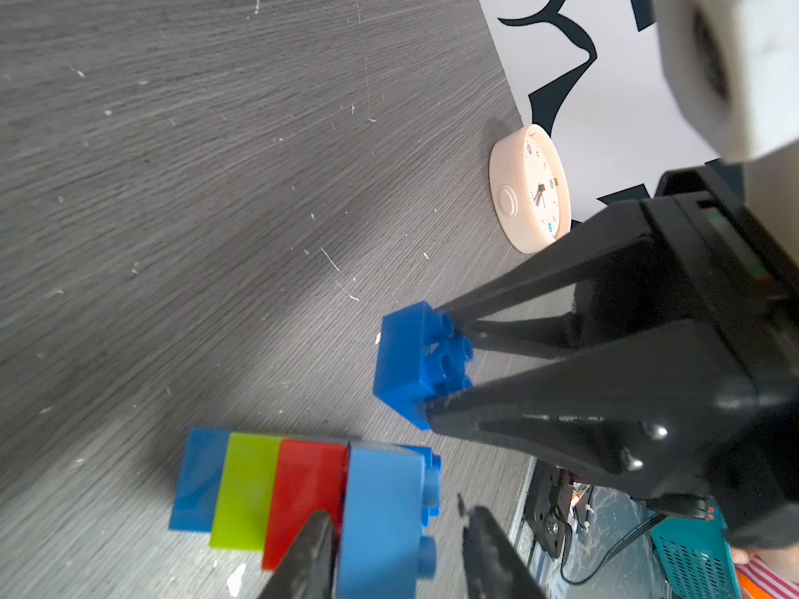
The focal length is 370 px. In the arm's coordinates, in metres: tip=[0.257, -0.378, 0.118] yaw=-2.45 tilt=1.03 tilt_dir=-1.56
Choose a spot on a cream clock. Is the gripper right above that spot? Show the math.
Cream clock: pixel (531, 190)
Spot straight below the gripper: (393, 530)
Gap right in the picture ≈ 0.248 m
Gap up in the picture ≈ 0.231 m
Picture right, in the arm's axes = (cos(yaw), sin(yaw)) = (cos(-2.45), sin(-2.45)) = (-0.770, -0.638)
Picture up, in the arm's axes = (-sin(yaw), cos(yaw)) = (0.638, -0.770)
Move = gap right × picture right + gap up × picture up = 0.248 × (-0.770, -0.638) + 0.231 × (0.638, -0.770) = (-0.044, -0.336) m
Goal = tip + move = (0.257, -0.378) + (-0.044, -0.336) = (0.213, -0.714) m
Length of the move = √((-0.044)² + (-0.336)²) = 0.339 m
Lined up (within 0.02 m)? 0.339 ≥ 0.02, so no
